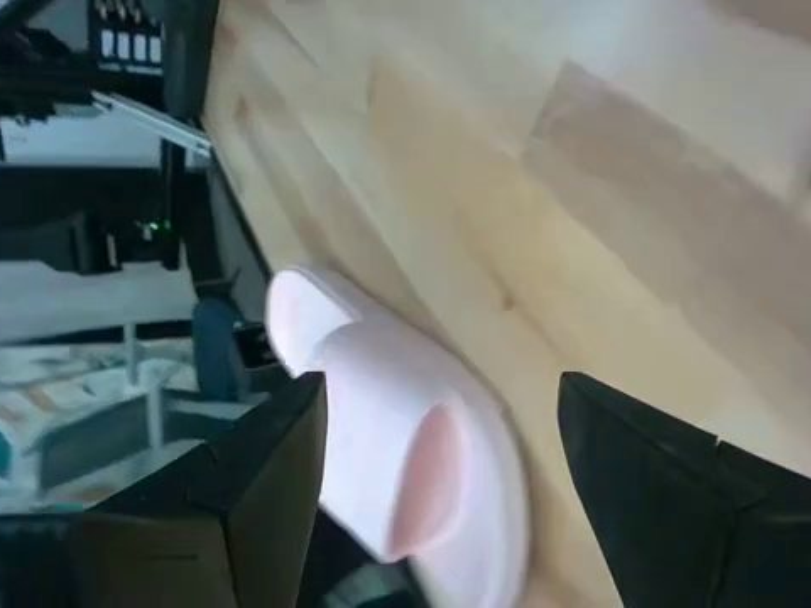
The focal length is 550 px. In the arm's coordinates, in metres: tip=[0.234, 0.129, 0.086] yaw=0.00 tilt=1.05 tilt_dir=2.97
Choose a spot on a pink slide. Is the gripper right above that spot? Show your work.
Pink slide: at (408, 456)
Where the gripper would land: (735, 330)
Offset right in the picture ≈ -0.108 m
Offset up in the picture ≈ -0.077 m
Picture right, in the arm's axes = (cos(yaw), sin(yaw)) = (cos(0.00), sin(0.00)) = (1.000, 0.000)
Picture up, in the arm's axes = (-sin(yaw), cos(yaw)) = (0.000, 1.000)
Move = offset right × picture right + offset up × picture up = -0.108 × (1.000, 0.000) + (-0.077) × (0.000, 1.000) = (-0.108, -0.077) m
Goal = tip + move = (0.234, 0.129) + (-0.108, -0.077) = (0.126, 0.052) m
Distance to move = √((-0.108)² + (-0.077)²) = 0.133 m
Lined up (within 0.02 m)? 0.133 ≥ 0.02, so no
